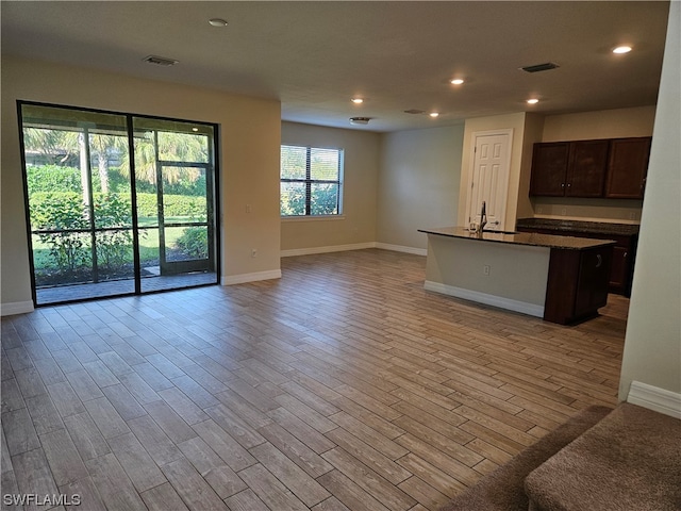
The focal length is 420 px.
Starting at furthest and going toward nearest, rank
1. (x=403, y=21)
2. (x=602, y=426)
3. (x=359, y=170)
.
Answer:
(x=359, y=170) > (x=403, y=21) > (x=602, y=426)

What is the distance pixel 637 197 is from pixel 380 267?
3953 millimetres

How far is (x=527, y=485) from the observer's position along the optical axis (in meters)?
1.64

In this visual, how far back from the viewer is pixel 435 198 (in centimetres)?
865

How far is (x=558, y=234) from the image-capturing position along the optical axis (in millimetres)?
6320

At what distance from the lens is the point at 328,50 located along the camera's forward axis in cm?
370

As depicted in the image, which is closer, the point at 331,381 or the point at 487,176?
the point at 331,381

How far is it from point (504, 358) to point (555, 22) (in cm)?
258

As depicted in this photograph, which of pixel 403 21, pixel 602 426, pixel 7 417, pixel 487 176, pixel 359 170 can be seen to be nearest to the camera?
pixel 602 426

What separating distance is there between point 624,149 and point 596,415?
15.6 ft

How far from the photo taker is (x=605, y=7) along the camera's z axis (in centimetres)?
273

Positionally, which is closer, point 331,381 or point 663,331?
point 663,331

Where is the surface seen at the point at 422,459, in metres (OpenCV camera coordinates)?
(0.43, 1.07, 2.22)

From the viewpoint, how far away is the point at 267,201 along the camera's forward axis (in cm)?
627

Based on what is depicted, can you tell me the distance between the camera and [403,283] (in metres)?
6.32

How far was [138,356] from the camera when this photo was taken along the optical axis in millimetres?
3439

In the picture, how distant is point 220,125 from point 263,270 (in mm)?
2164

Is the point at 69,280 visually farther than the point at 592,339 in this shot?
Yes

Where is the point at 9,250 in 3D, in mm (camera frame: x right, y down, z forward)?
(-3400, -49, 4328)

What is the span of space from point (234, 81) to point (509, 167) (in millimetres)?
4383

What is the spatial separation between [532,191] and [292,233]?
176 inches

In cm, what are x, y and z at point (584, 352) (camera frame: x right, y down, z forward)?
(216, 86, 374)

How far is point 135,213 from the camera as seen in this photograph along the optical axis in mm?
5188
